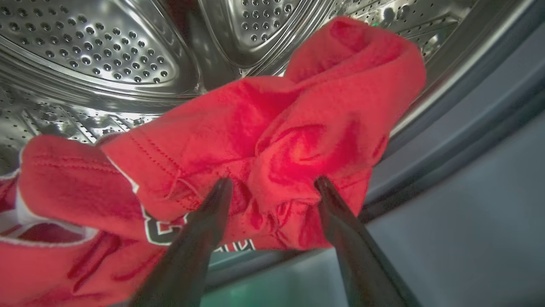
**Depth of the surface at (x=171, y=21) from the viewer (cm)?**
25.1 centimeters.

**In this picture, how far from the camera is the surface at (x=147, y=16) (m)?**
0.242 meters.

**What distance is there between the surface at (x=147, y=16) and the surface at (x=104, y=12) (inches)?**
1.8 inches.

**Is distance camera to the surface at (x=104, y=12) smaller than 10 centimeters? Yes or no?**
No.

